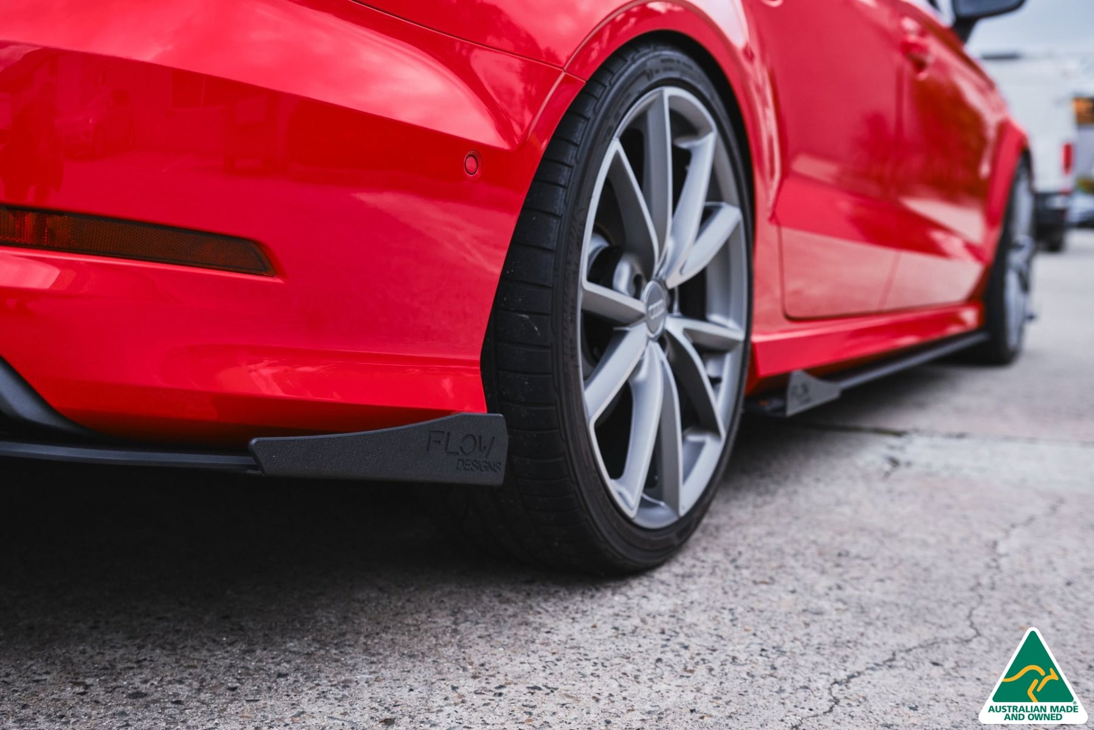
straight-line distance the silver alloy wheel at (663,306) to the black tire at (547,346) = 0.3 m
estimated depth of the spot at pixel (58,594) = 1.8 m
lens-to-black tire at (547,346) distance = 1.8 m
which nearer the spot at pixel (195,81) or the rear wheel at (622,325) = the spot at pixel (195,81)
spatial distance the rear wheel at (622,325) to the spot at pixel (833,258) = 0.6 m
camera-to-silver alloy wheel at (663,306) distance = 2.0 m
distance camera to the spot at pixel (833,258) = 2.4 m
